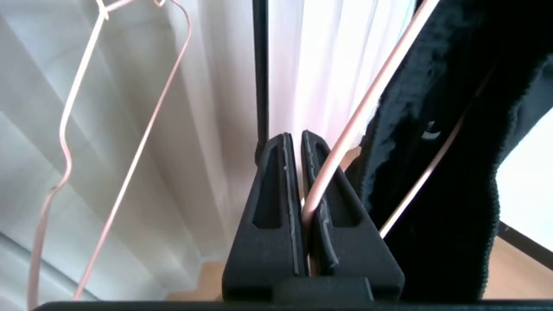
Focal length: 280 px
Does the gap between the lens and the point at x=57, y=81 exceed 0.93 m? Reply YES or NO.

NO

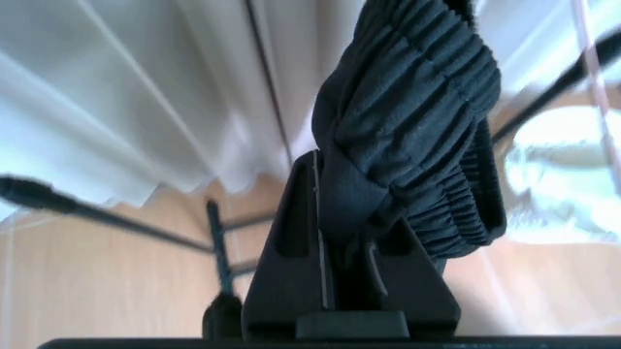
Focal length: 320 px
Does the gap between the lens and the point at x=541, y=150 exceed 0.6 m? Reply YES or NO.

YES

